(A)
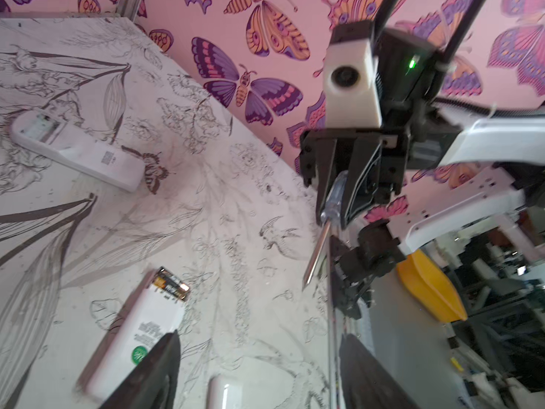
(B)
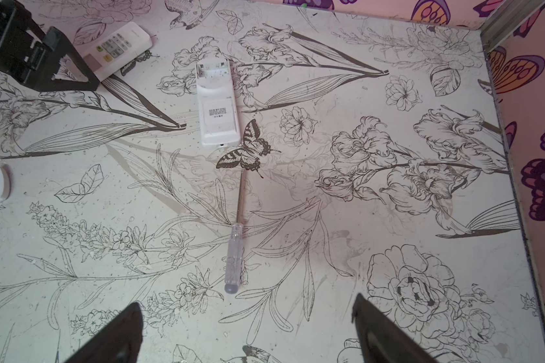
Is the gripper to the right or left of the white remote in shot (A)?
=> Right.
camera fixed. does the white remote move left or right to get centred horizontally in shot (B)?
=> Right.
